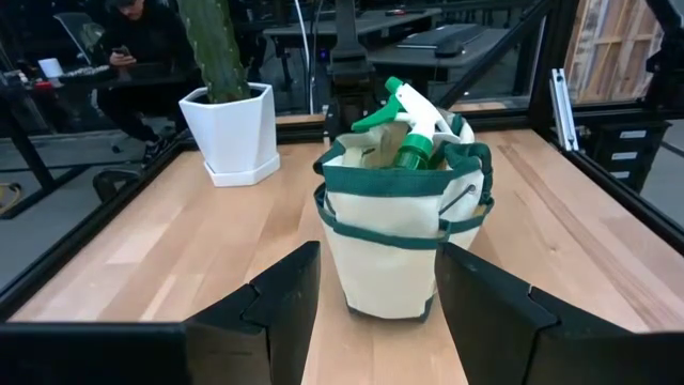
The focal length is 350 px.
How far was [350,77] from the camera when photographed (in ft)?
2.054

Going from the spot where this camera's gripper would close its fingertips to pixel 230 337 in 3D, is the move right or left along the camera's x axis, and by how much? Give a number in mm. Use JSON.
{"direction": "left", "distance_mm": 25}

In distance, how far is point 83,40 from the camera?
2616 millimetres

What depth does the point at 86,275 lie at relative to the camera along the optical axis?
41.0cm

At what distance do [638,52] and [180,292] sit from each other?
3726mm

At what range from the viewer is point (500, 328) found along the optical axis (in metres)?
0.070

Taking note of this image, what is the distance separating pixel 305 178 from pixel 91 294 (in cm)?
32.3

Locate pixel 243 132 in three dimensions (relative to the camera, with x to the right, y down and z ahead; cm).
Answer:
(-15.5, -9.7, 52.6)

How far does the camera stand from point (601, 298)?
1.071 feet

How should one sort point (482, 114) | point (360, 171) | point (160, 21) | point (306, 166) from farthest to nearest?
point (160, 21)
point (482, 114)
point (306, 166)
point (360, 171)

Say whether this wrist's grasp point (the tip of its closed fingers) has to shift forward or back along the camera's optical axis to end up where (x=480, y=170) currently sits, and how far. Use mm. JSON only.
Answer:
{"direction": "forward", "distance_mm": 131}

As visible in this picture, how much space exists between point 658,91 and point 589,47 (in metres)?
2.730

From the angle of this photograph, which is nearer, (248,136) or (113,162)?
(248,136)

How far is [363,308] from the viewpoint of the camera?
0.301m

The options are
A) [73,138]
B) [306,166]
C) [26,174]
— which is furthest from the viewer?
[73,138]

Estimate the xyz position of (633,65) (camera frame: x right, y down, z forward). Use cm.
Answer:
(237.9, -107.4, 282.6)

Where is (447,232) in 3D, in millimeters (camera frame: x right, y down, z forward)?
(72, 26, 243)

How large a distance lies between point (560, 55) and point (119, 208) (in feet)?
2.548

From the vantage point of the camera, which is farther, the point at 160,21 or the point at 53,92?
the point at 160,21

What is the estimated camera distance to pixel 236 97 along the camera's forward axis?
21.13 inches

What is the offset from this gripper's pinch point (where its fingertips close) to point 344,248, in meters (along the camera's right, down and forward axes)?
(-0.010, 0.022, 0.159)

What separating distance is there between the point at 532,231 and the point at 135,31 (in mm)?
2695

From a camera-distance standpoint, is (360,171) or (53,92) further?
(53,92)

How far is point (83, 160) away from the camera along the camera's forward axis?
2.835 meters

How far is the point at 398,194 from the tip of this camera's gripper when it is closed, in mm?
119

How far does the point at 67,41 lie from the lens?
2.788m

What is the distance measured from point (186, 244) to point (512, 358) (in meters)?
0.450
